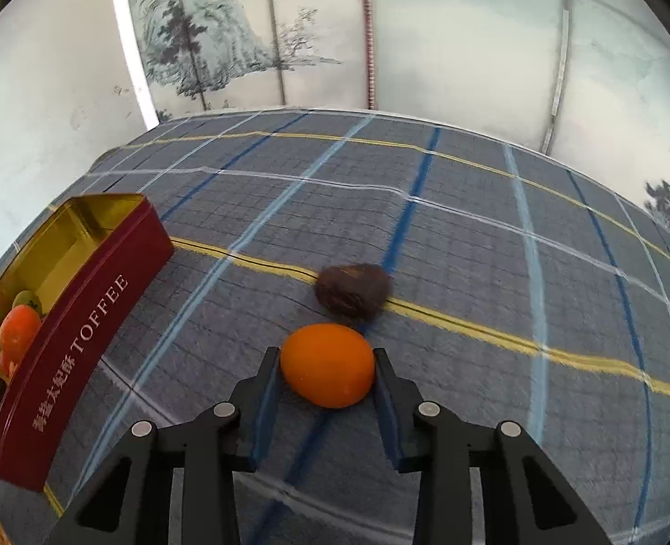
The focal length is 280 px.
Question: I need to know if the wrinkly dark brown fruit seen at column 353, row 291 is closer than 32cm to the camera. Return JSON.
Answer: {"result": true}

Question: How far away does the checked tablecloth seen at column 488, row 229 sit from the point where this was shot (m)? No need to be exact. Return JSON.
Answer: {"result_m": 0.19}

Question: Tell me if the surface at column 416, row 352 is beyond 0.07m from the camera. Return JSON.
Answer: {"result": true}

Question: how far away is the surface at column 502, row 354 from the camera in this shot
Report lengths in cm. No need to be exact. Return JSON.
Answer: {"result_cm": 13}

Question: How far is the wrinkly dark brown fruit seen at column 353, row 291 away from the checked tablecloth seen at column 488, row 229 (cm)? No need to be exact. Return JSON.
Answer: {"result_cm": 14}

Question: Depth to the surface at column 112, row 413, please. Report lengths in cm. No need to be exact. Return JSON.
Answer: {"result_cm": 11}

